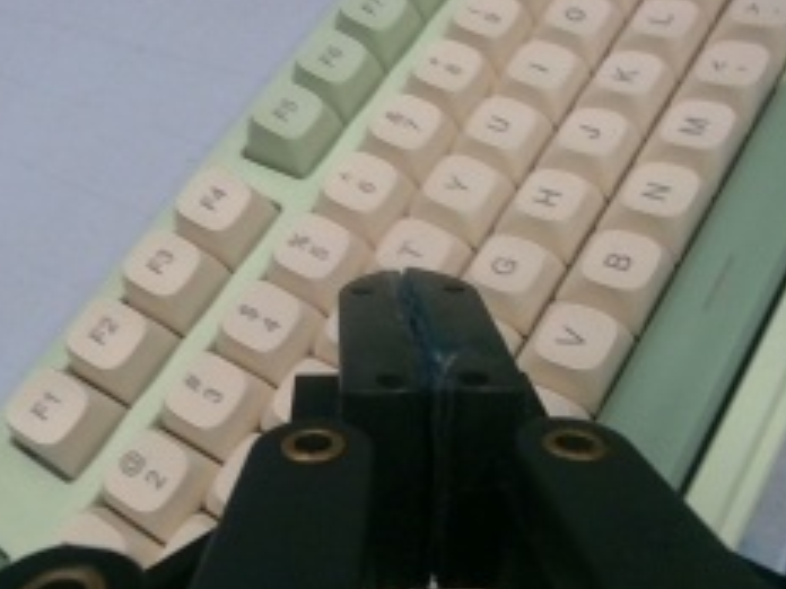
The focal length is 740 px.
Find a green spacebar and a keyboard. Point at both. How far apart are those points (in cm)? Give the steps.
Green spacebar: at (689, 357), depth ≈ 13.0 cm
Keyboard: at (614, 143), depth ≈ 15.4 cm
Difference across the image ≈ 4.6 cm
Depth difference = 15.4 - 13.0 = 2.4 cm
Total distance = √(difference across the image² + depth difference²) = √(4.6² + 2.4²) = 5.2 cm
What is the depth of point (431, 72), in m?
0.170
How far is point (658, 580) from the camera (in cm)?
6.0
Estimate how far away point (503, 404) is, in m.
0.087
